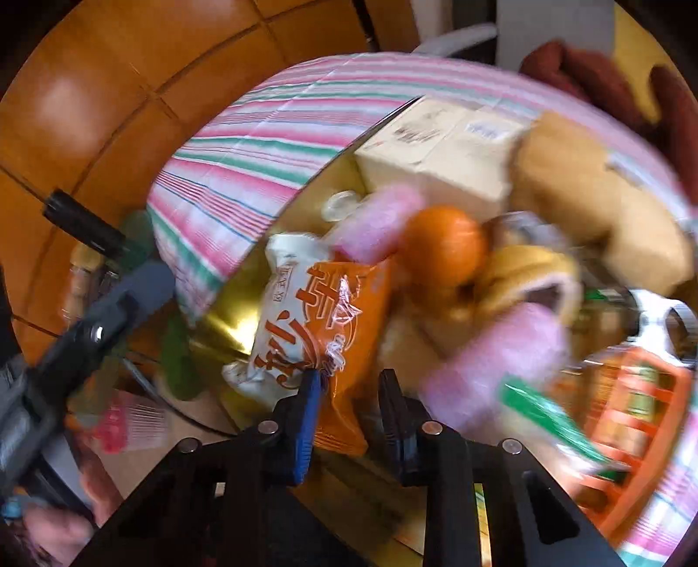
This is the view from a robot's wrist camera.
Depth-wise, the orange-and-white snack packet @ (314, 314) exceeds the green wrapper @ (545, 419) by 0.047 meters.
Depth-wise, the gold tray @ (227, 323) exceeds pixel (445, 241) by 0.034 meters.
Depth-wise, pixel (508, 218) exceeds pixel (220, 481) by 0.044 meters.
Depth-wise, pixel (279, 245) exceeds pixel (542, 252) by 0.045 meters.
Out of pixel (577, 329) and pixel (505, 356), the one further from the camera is pixel (577, 329).
